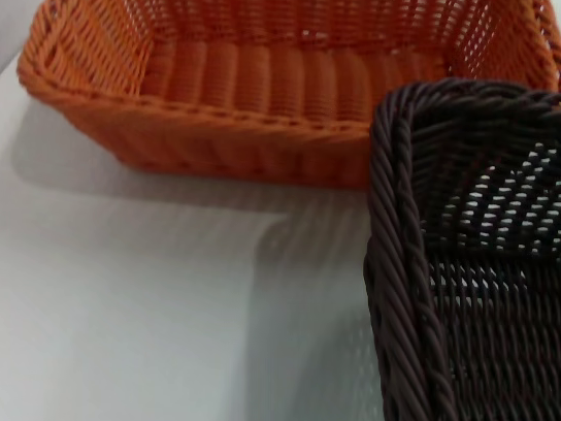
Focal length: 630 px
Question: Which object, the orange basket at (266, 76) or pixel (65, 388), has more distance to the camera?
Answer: The orange basket at (266, 76).

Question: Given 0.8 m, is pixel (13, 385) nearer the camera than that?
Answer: Yes.

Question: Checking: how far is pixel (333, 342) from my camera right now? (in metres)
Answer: 0.370 m.

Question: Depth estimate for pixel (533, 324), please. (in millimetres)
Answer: 369 mm.

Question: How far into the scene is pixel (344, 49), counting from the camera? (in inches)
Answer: 20.8 in.

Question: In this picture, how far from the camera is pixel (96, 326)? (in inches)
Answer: 14.8 in.

